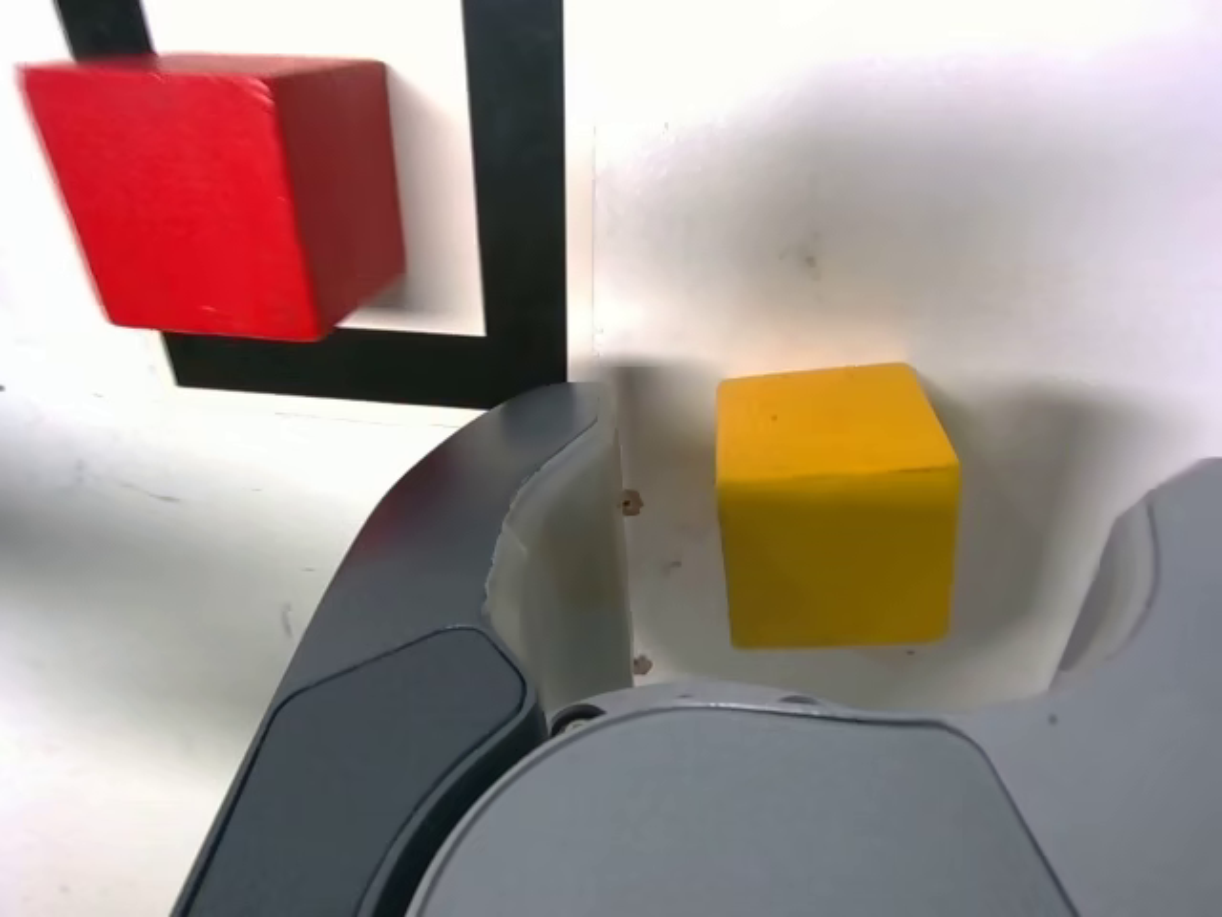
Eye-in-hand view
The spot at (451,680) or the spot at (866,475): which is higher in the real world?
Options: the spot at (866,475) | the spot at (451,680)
the spot at (451,680)
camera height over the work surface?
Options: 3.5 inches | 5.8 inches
5.8 inches
